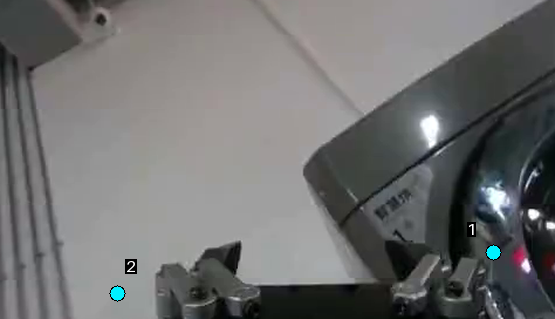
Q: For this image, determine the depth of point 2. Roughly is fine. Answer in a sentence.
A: From where the picture was taken, point 2 is about 1.5 m away.
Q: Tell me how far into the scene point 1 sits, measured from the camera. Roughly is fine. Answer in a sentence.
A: Point 1 appears at a camera distance of 0.5 m.
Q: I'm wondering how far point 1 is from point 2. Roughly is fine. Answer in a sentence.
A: Point 1 lies at a distance from point 2 of about 1.4 m.
